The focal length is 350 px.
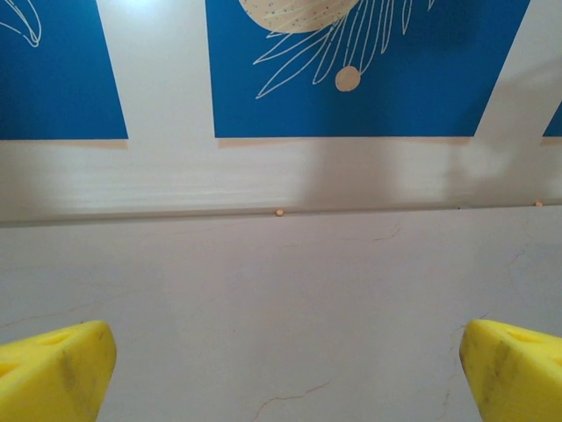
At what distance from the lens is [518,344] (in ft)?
0.24

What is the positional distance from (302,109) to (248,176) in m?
0.14

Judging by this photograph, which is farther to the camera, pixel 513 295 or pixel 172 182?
pixel 172 182

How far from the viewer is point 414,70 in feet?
1.58

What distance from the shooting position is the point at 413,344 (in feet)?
1.30

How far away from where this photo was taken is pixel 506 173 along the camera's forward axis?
23.97 inches

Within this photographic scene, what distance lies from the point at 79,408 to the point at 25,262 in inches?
19.47

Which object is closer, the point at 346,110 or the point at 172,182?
the point at 346,110

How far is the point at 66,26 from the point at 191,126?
182 millimetres

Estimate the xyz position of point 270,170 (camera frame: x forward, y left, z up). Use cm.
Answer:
(55.1, 1.8, 6.4)

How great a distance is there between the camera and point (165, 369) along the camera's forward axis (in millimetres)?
360

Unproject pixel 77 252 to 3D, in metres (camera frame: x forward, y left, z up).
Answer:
(0.489, 0.291, -0.060)

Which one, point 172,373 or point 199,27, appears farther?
point 199,27

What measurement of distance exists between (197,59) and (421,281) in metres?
0.42

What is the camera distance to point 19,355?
0.238 ft

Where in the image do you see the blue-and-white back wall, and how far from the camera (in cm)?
[351, 88], 48.8 cm

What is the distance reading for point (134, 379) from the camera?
0.35 metres

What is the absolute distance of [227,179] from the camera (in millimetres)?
552
